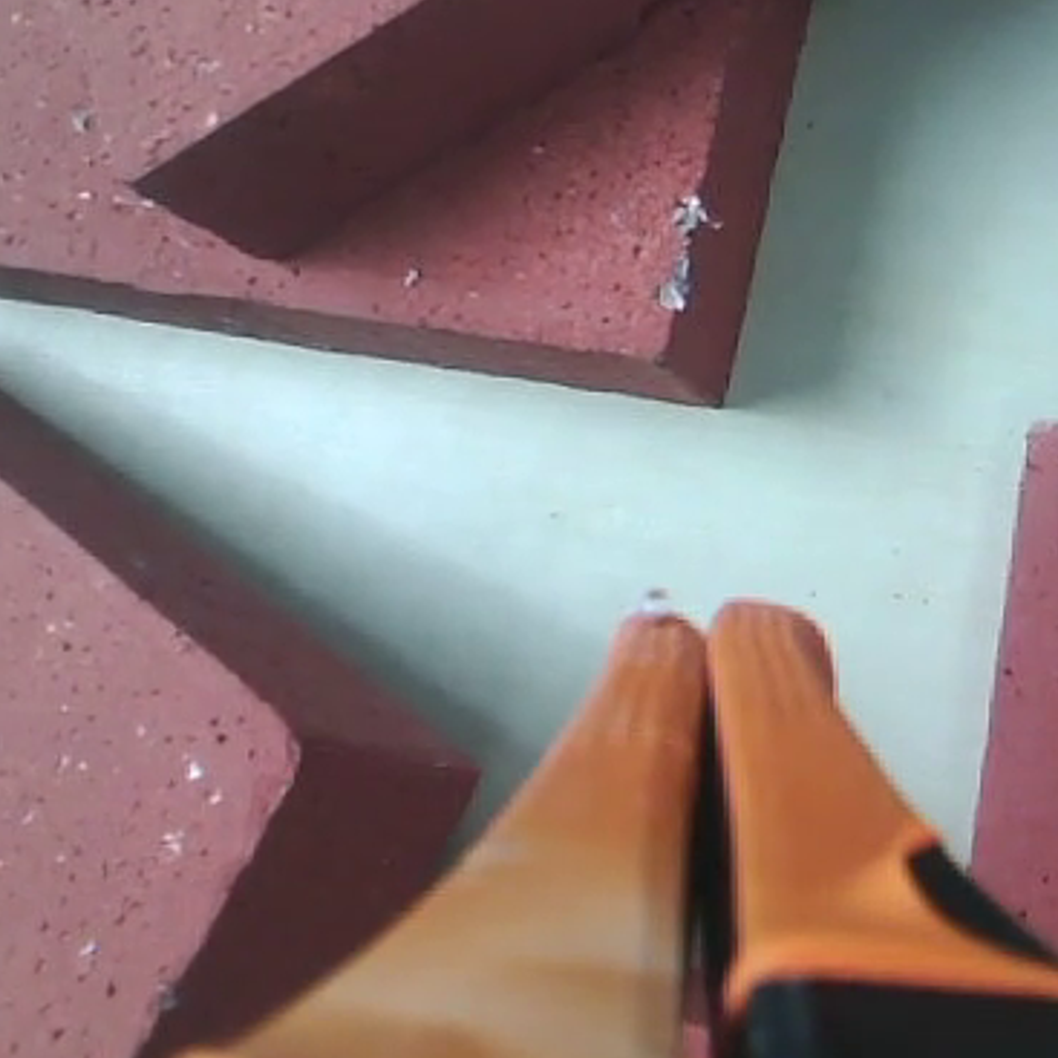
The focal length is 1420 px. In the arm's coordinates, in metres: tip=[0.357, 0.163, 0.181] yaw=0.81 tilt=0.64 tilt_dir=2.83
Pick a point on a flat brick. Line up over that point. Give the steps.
Flat brick: pixel (526, 258)
Spot straight below the gripper: (979, 678)
Gap right in the picture ≈ -0.089 m
Gap up in the picture ≈ 0.088 m
Picture right, in the arm's axes = (cos(yaw), sin(yaw)) = (cos(0.81), sin(0.81)) = (0.689, 0.724)
Picture up, in the arm's axes = (-sin(yaw), cos(yaw)) = (-0.724, 0.689)
Move = gap right · picture right + gap up · picture up = -0.089 · (0.689, 0.724) + 0.088 · (-0.724, 0.689) = (-0.125, -0.004) m
Goal = tip + move = (0.357, 0.163) + (-0.125, -0.004) = (0.232, 0.159) m
Distance to move = √((-0.125)² + (-0.004)²) = 0.125 m
Lined up before moving (within 0.02 m)? 0.125 ≥ 0.02, so no
